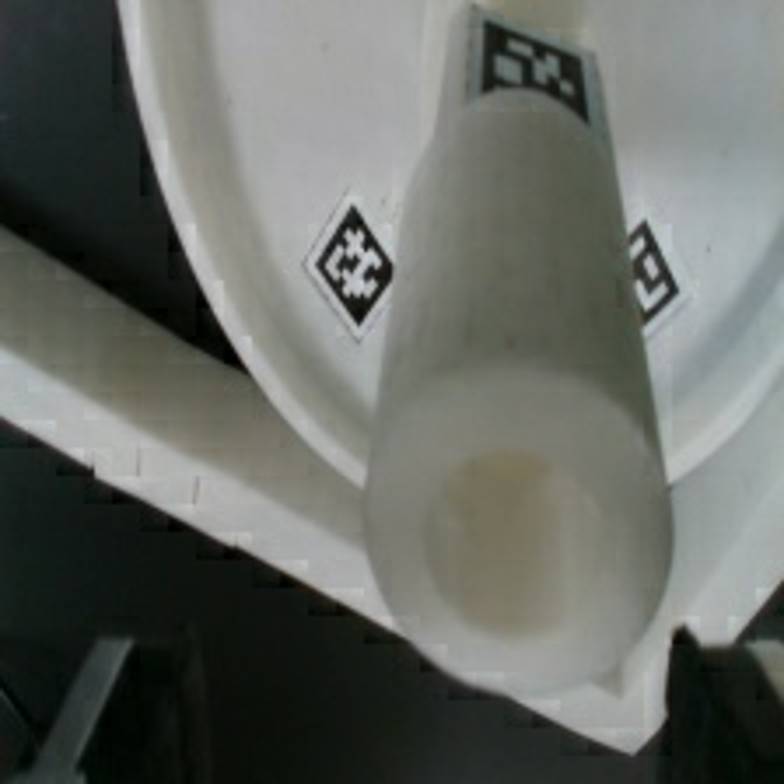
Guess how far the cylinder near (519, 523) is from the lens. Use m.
Approximately 0.094 m.
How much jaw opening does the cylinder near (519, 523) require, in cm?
3.6 cm or so.
